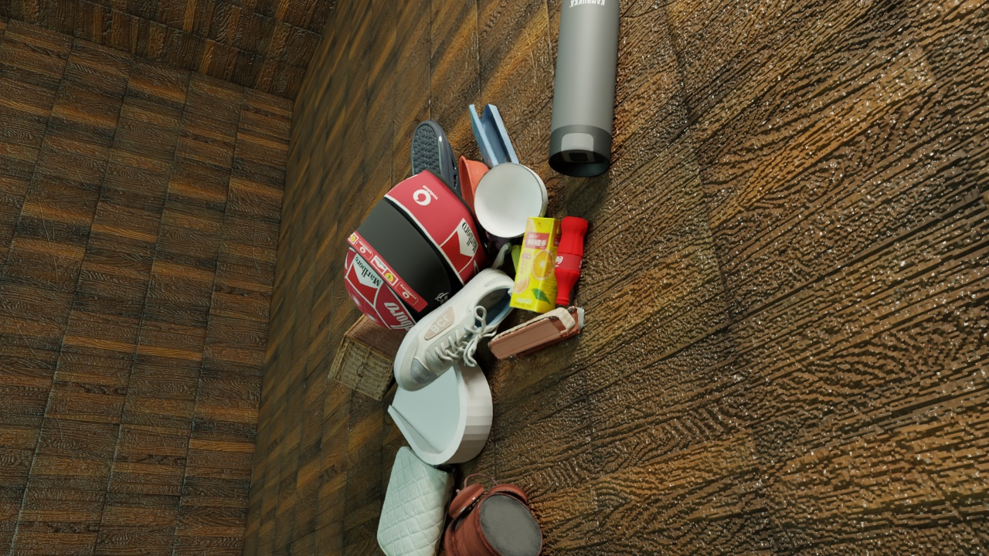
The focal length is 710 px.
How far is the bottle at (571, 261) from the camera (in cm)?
96.3
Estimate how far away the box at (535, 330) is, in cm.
100.5
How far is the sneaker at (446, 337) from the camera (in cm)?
108.9
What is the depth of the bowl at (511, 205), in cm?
108.8
